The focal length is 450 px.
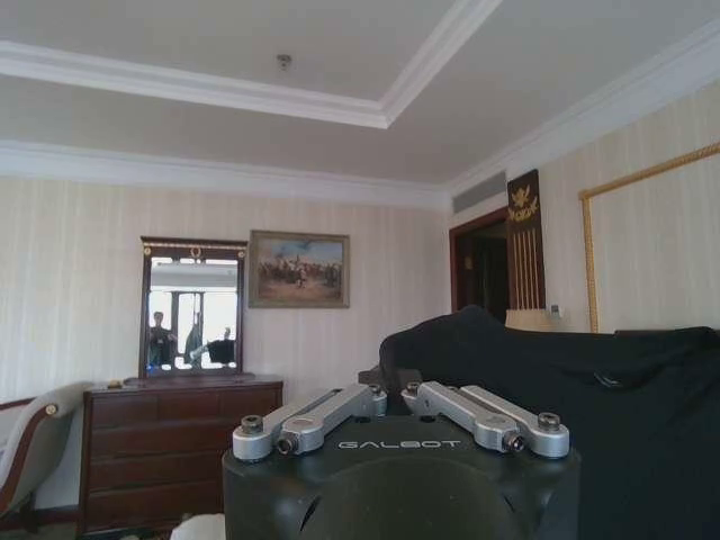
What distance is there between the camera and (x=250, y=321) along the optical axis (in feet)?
10.922

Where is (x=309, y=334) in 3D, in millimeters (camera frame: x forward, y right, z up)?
(3473, -405, -458)

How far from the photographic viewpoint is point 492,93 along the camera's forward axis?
7.960 feet

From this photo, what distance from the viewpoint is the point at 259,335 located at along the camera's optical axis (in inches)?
131.50

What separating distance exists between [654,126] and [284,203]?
2469mm

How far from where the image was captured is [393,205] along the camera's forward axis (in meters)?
3.854

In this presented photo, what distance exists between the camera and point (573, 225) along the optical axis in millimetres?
2617

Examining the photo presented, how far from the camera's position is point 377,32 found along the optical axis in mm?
2085

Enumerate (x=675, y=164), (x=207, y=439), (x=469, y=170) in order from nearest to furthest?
(x=675, y=164) → (x=207, y=439) → (x=469, y=170)

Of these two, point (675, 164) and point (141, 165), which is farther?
point (141, 165)

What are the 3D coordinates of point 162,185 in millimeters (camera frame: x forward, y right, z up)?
(3229, -1455, 665)

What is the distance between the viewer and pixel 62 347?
9.499 ft

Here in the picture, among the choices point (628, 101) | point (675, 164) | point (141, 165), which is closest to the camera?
point (675, 164)

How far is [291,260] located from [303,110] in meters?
1.217

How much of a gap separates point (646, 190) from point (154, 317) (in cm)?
307.0

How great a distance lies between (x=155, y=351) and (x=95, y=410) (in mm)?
600

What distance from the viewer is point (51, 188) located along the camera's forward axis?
2.982 m

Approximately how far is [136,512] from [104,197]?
80.85 inches

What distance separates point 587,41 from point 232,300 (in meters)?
2.660

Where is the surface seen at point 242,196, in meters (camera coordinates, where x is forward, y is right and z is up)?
(3.420, -0.920, 0.615)

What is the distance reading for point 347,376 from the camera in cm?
352.4

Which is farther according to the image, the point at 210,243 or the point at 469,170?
the point at 469,170

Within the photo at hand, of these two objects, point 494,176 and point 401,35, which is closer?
point 401,35
